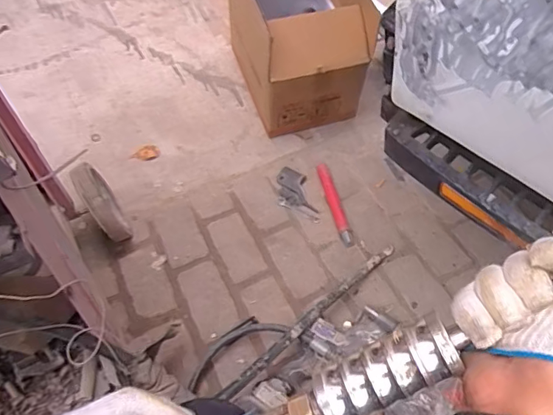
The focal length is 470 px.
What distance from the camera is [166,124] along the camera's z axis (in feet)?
4.327

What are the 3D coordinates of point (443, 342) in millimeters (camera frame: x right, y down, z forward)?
(111, 90, 305)

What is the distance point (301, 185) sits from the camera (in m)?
1.186

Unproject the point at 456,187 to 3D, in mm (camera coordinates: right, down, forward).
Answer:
(228, -26, 576)

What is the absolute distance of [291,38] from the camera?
1.061m

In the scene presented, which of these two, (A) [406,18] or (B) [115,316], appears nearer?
(A) [406,18]

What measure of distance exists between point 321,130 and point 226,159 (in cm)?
27.3

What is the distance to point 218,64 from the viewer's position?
4.615 feet

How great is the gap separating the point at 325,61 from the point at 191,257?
0.543 metres

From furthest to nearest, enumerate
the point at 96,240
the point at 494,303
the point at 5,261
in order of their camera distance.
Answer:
the point at 96,240 > the point at 5,261 > the point at 494,303

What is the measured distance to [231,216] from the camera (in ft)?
3.795

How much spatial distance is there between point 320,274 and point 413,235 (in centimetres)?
24.4

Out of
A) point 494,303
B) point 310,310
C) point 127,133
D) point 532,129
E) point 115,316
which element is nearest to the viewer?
point 494,303

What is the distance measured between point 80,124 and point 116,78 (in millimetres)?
170

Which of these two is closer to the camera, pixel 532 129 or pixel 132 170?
pixel 532 129

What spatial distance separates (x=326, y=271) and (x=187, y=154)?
1.634 ft

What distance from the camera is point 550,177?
48.3 centimetres

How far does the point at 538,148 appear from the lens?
1.541ft

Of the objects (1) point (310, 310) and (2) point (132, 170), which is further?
(2) point (132, 170)

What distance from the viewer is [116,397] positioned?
335mm

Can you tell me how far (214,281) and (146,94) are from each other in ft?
1.993

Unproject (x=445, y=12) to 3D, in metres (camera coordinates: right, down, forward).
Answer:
(0.173, -0.200, 0.467)

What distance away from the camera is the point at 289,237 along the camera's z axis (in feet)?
3.613
